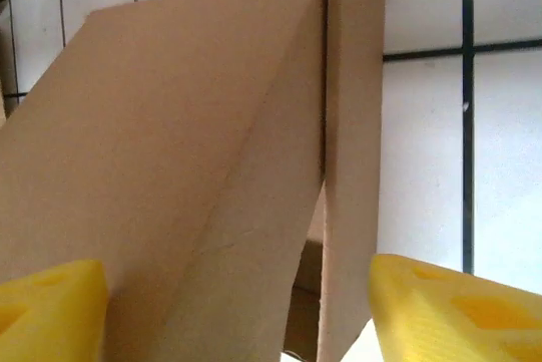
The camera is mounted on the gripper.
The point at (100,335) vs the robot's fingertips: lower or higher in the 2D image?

The point at (100,335) is lower in the 2D image.

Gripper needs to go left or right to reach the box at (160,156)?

The lateral correction needed for the box at (160,156) is to the left.

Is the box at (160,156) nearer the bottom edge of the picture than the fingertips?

No.

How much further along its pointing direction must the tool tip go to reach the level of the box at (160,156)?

The fingertips would come level with the box at (160,156) after a forward move of 30 millimetres.

